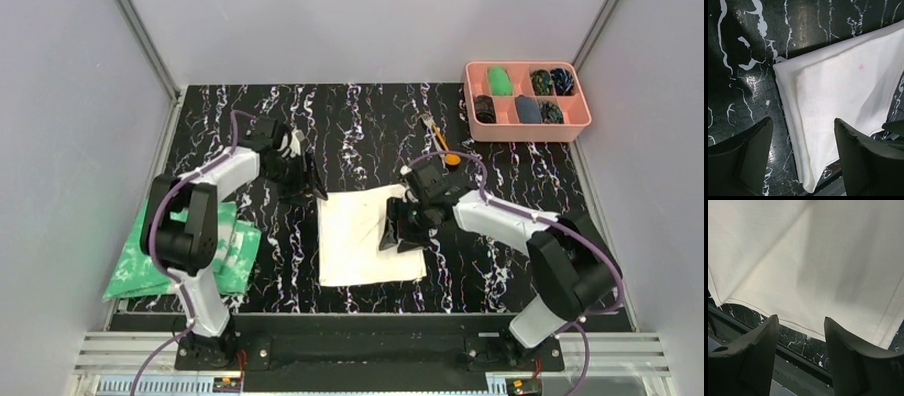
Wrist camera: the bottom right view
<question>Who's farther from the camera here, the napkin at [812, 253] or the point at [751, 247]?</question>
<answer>Of the napkin at [812, 253] and the point at [751, 247], the one sitting further away is the point at [751, 247].</answer>
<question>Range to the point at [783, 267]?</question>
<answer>From the viewpoint of this photo, the point at [783, 267] is 18.0 centimetres away.</answer>
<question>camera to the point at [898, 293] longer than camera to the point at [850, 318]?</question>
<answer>No.</answer>
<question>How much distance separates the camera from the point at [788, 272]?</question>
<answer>The point at [788, 272] has a depth from the camera of 18.1 centimetres.</answer>
